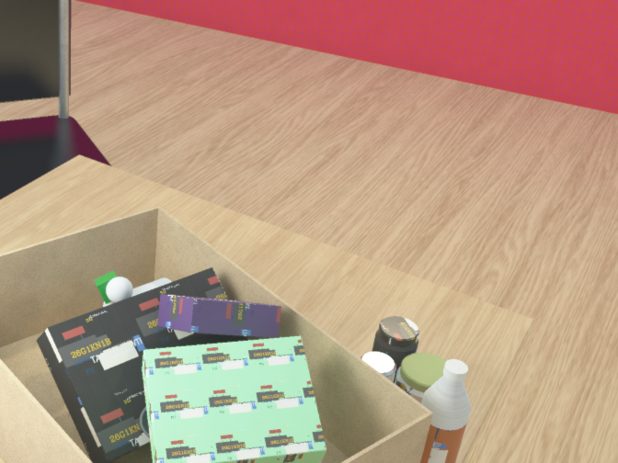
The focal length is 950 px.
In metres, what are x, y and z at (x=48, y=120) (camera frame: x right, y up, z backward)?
(-0.705, 0.300, -2.550)

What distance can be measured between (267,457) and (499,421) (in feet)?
4.605

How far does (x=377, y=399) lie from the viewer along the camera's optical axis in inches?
50.25

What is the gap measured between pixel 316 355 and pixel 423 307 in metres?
0.416

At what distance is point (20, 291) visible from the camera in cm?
143.6

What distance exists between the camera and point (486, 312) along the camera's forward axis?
1725mm

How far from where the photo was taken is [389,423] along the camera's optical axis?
4.173 ft

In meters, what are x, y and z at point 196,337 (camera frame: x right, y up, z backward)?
(-0.163, -0.154, -1.375)

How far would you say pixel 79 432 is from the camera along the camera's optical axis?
1277 millimetres

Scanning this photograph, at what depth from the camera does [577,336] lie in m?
2.819

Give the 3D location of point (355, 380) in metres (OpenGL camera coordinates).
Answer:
(0.063, -0.203, -1.300)

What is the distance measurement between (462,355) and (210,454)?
59.2 cm

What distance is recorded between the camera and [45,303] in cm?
148.2

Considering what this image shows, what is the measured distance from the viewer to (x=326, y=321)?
1.636 meters

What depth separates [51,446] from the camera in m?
1.122

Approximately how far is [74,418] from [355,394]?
38.4 centimetres

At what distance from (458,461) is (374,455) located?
0.913ft

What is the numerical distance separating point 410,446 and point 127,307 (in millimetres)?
437
